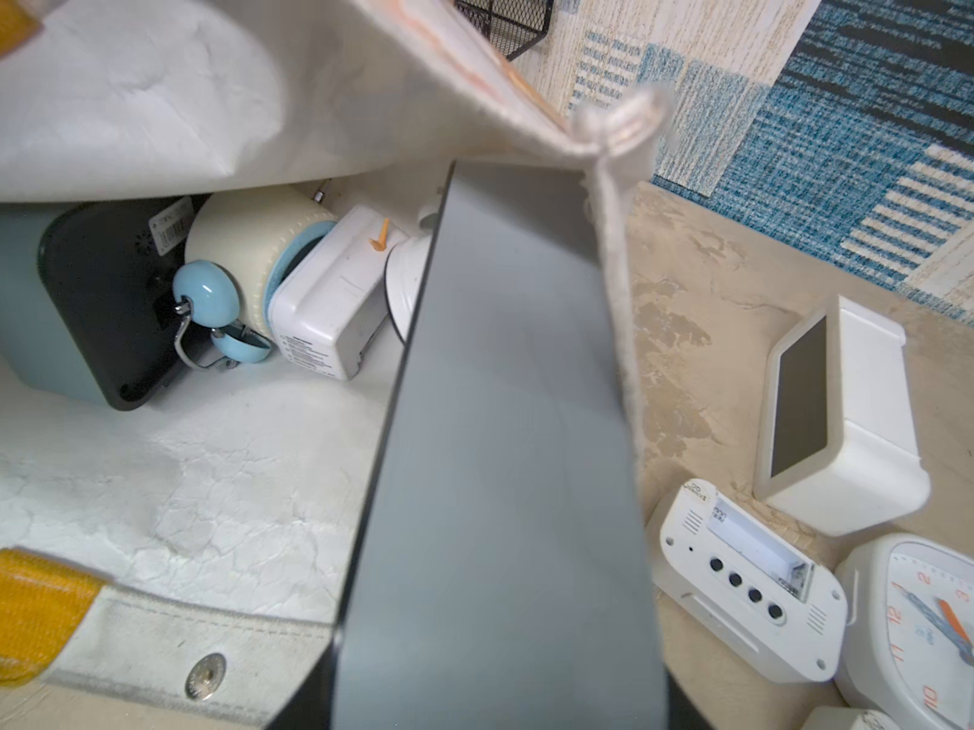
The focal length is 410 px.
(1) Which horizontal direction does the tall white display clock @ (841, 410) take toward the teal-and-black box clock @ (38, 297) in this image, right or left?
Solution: Left.
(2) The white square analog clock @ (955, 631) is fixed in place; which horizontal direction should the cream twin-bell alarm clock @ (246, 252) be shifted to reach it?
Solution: Right.
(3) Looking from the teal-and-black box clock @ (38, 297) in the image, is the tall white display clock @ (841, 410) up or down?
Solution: Down.
